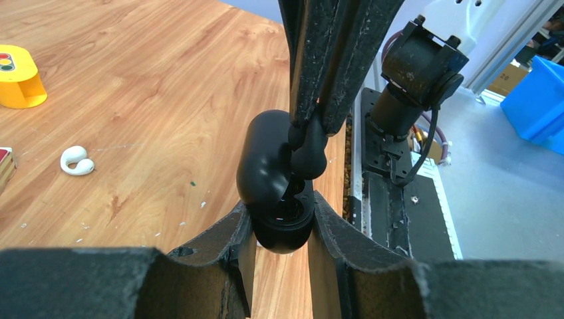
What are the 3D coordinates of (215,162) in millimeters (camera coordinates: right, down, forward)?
(-75, 0, 303)

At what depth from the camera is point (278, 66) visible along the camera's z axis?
0.479m

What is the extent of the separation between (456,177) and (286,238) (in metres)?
0.389

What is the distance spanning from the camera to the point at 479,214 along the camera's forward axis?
0.368 meters

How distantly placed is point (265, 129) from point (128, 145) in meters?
0.227

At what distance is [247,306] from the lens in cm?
10.0

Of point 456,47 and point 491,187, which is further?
point 491,187

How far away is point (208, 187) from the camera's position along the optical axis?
279 mm

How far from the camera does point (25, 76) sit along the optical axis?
0.265 metres

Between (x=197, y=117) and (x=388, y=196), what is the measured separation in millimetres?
246

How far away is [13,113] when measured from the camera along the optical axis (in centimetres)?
27.1

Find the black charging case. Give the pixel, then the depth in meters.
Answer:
[267,167], 0.100 meters

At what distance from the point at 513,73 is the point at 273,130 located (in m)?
1.819

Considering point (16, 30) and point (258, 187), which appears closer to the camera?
point (258, 187)

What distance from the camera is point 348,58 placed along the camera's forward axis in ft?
0.255

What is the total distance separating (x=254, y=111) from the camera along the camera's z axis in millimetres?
379

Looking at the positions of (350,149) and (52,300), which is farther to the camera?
(350,149)

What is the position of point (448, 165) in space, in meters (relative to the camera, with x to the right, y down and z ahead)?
(0.239, 0.006, 0.423)
